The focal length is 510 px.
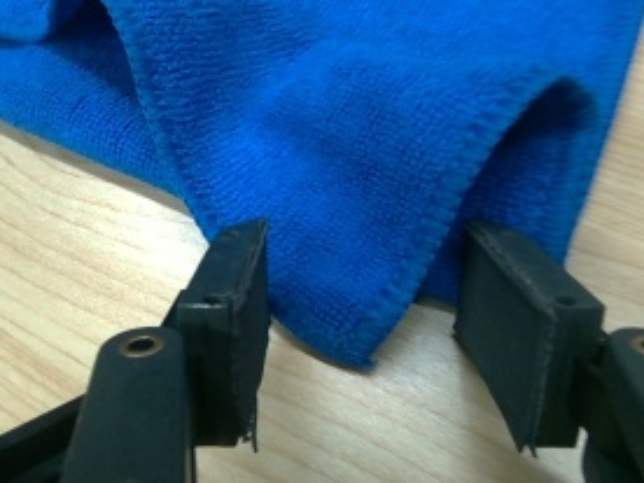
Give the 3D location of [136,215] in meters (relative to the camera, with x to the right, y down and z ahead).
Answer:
(-0.050, -0.007, 0.137)

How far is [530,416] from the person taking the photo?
2.86 inches

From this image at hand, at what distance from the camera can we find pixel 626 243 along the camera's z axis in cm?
11.5

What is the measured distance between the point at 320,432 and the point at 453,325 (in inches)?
1.44

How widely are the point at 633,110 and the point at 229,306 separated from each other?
0.392 feet

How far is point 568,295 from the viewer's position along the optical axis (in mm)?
69

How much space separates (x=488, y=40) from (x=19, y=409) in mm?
155

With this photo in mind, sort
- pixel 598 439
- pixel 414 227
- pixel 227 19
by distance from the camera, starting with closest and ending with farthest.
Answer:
pixel 598 439, pixel 414 227, pixel 227 19

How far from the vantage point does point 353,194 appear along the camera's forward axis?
0.097 m

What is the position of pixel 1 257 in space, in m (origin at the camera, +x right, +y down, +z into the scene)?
(-0.087, 0.004, 0.137)

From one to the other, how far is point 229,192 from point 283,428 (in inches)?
2.05

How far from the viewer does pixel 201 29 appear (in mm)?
115

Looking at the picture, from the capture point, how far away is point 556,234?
9.5 cm

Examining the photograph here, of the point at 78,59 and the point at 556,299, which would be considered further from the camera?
the point at 78,59

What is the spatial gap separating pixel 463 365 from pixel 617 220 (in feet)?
0.166

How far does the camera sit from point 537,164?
0.318 ft

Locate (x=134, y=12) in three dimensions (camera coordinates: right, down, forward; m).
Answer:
(-0.038, -0.047, 0.102)

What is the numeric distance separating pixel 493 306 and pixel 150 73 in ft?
0.274

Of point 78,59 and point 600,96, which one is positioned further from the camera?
point 78,59

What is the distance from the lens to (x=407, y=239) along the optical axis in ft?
0.296

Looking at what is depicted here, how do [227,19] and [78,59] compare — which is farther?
[78,59]

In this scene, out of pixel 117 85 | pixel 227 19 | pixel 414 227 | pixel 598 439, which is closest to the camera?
pixel 598 439

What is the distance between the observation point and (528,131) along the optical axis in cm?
9.8
